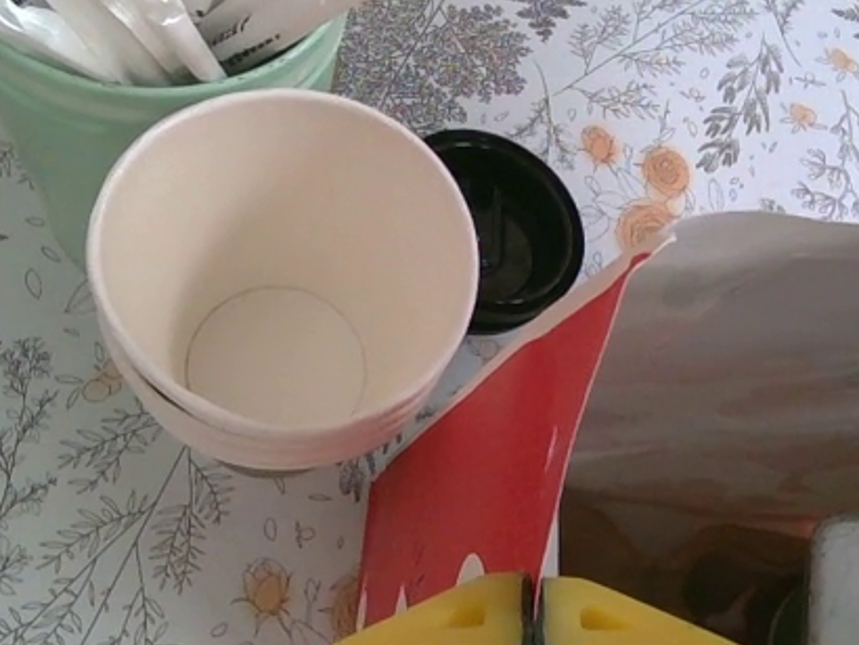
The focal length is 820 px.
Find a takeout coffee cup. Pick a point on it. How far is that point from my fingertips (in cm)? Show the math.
Where the fingertips would meet: pixel (532, 618), depth ≈ 9.4 cm
Takeout coffee cup: pixel (283, 243), depth ≈ 26.7 cm
Forward = object depth - fingertip depth = 26.7 - 9.4 = 17.3 cm
Right of the fingertips ≈ -7.8 cm
Down from the fingertips ≈ -5.9 cm
Total distance = √(forward² + right² + down²) = √(17.3² + (-7.8)² + (-5.9)²) = 19.9 cm
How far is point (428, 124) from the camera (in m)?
0.395
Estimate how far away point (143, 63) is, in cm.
18.5
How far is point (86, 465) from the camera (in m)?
0.303
